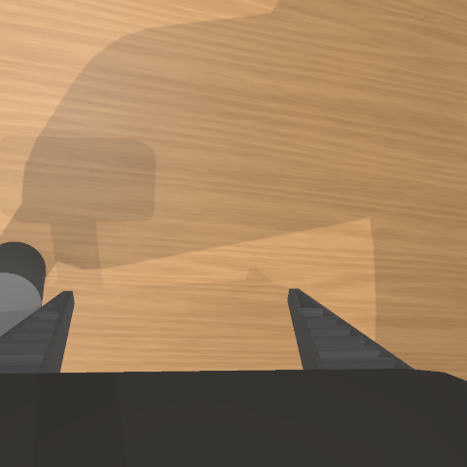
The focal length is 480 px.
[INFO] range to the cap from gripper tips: 0.053m
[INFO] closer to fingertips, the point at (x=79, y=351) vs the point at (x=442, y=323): The point at (x=79, y=351)
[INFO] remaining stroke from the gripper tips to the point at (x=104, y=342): 0.019m
